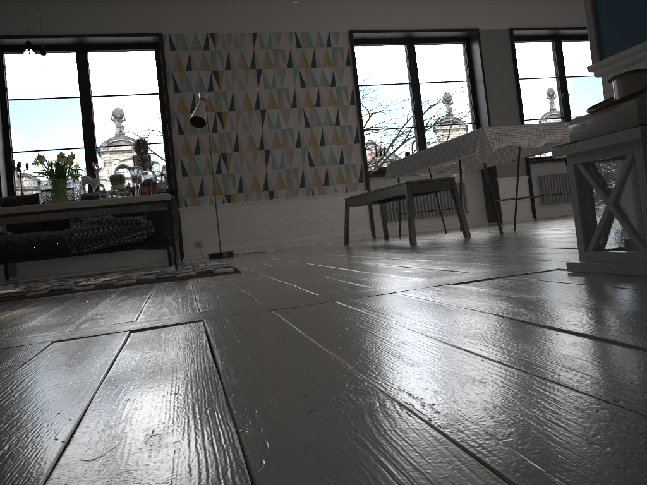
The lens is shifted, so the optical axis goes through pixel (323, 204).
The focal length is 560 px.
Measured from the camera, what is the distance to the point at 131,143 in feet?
118

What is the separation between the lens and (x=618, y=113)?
4.19 ft

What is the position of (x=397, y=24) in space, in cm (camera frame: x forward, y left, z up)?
(723, -95, 232)

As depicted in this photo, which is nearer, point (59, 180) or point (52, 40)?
point (59, 180)

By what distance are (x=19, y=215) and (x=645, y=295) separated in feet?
10.8

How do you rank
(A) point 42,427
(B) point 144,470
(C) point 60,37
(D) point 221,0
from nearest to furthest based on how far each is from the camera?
(B) point 144,470, (A) point 42,427, (C) point 60,37, (D) point 221,0

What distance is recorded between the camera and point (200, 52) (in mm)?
6566

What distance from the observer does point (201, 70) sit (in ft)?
21.5

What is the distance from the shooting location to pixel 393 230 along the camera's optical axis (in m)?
7.31

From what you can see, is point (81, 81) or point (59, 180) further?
point (81, 81)

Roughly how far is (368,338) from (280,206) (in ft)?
19.1

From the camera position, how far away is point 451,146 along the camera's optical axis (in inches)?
177

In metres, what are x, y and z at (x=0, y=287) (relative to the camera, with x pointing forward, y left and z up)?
(3.84, 2.22, -0.57)

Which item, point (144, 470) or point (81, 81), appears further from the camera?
point (81, 81)

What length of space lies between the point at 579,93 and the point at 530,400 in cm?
4955

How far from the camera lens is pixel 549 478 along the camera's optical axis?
37 centimetres

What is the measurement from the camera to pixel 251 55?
6715 millimetres

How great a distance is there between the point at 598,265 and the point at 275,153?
5.56 metres

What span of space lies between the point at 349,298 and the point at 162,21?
5.94 m

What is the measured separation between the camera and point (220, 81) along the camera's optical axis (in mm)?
6599

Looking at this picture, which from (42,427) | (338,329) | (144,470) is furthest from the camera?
(338,329)

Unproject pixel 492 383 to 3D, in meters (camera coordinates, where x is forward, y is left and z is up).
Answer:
(0.59, -0.18, -0.19)

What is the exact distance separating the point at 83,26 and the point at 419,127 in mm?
4244
